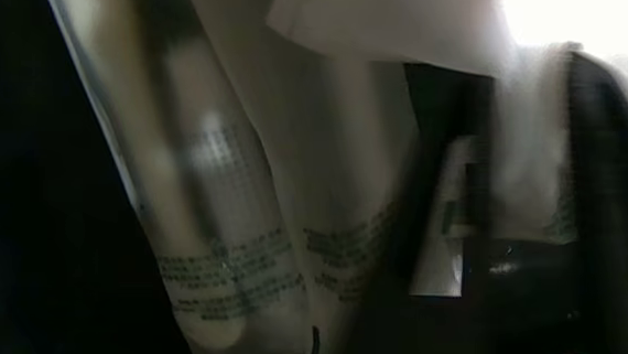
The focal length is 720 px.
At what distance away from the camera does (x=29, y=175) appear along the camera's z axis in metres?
0.172

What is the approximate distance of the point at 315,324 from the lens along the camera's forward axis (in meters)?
0.159

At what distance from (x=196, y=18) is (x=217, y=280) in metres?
0.054

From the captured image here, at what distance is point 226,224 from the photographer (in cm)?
15.2

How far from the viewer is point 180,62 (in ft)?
0.456

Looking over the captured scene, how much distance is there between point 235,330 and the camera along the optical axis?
16.3 centimetres

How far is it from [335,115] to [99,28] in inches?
1.75

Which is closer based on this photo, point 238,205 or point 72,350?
point 238,205

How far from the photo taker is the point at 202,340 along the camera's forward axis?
16.6 cm

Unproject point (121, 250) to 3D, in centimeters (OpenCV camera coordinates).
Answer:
(-4.3, 1.7, 18.1)

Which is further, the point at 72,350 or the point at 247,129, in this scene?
the point at 72,350

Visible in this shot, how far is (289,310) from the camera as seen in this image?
0.163 m

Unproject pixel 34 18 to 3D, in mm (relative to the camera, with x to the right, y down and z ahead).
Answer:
(-54, -32, 156)

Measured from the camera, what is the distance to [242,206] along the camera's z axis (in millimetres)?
151

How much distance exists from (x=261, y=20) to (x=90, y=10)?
1.19 inches

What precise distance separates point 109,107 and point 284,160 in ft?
0.111

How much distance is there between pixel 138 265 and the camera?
182mm

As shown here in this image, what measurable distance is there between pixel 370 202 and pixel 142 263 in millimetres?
67

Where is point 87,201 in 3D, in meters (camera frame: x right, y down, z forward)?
(-0.049, 0.005, 0.175)

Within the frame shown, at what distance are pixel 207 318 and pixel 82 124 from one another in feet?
0.162
